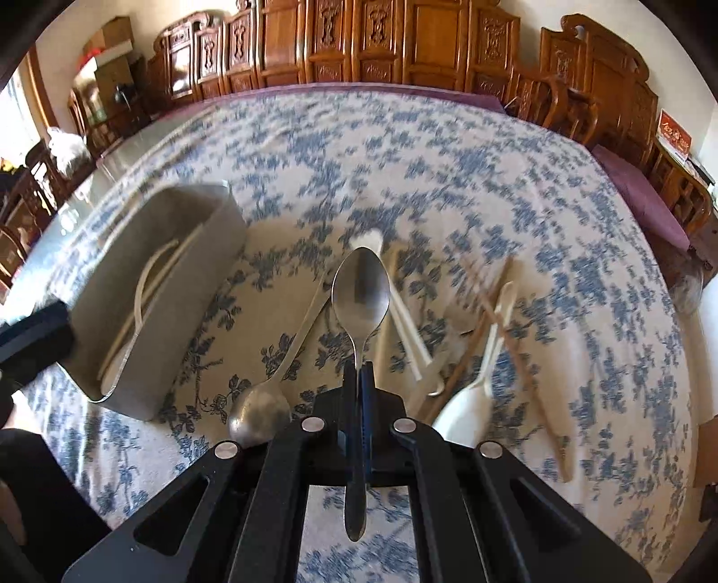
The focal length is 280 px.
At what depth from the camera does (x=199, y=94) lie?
1.048 m

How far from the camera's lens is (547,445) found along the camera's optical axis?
137 mm

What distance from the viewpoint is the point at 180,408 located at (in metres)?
0.161

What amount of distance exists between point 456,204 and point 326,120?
292mm

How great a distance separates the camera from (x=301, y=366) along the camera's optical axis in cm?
17.8

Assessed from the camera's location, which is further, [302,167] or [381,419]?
[302,167]

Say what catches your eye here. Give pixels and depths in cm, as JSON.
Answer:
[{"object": "metal spoon", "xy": [361, 295], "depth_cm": 13.7}, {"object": "white spoon", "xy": [462, 410], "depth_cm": 14.3}, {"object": "tray", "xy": [193, 278], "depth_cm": 17.9}]

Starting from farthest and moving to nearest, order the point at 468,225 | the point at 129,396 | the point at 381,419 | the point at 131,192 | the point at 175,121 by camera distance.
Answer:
the point at 175,121 > the point at 131,192 > the point at 468,225 > the point at 129,396 > the point at 381,419

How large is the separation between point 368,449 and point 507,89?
1300 mm

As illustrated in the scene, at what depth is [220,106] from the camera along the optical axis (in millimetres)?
542

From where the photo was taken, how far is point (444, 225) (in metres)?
0.243

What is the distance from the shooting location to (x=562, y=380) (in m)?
0.160

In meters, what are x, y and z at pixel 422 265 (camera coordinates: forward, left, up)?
(0.218, -0.052, 0.030)

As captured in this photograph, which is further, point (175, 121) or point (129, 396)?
point (175, 121)

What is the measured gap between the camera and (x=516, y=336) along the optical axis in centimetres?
18.2

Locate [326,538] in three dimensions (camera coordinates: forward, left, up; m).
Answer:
(0.118, 0.018, -0.139)

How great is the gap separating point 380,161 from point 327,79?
3.492 feet

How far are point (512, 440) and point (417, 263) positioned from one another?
5.98 inches
